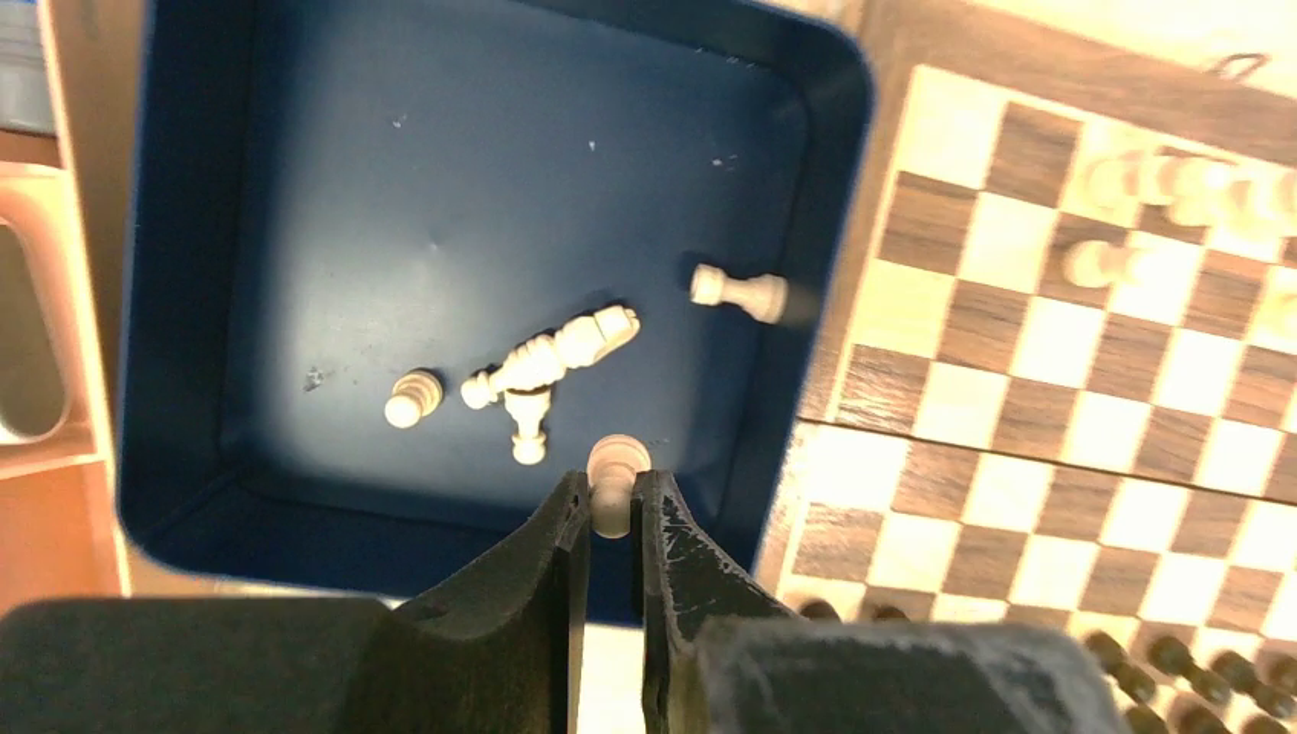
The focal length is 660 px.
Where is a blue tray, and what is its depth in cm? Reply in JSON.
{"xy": [439, 172], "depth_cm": 22.0}
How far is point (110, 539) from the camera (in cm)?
21.4
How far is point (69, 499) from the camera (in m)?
0.204
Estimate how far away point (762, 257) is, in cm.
23.9
